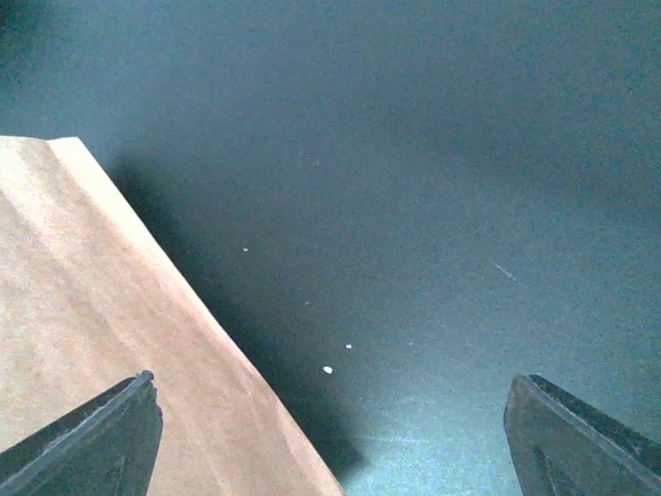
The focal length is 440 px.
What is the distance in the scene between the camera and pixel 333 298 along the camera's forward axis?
228mm

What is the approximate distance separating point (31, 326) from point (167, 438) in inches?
2.79

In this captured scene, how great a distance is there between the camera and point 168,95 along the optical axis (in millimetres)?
266

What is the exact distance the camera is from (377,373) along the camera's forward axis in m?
0.219

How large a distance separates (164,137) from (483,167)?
18.7 cm

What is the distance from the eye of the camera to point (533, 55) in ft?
0.640

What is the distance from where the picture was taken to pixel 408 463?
0.214 meters

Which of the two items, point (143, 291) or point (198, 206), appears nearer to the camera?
point (143, 291)

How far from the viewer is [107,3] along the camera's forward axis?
0.934 feet

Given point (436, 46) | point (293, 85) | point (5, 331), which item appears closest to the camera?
point (5, 331)

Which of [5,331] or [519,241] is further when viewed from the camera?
[519,241]

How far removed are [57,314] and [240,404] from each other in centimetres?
9.1

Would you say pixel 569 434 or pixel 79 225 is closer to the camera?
pixel 569 434

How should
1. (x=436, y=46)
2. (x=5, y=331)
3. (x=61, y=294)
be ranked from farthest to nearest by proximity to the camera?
(x=436, y=46)
(x=61, y=294)
(x=5, y=331)

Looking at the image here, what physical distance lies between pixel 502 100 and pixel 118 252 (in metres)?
0.202

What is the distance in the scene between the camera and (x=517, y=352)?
0.197m

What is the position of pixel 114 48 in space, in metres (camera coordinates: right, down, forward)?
(-0.143, -0.132, 0.282)

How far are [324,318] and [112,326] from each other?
102 mm

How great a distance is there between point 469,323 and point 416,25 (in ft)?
0.482

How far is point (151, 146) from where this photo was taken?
0.887 ft

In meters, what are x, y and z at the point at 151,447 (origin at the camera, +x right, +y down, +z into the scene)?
(-0.038, 0.042, 0.091)

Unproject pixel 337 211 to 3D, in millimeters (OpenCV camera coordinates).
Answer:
(3, -19, 227)

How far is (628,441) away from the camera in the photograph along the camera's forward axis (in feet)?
0.209
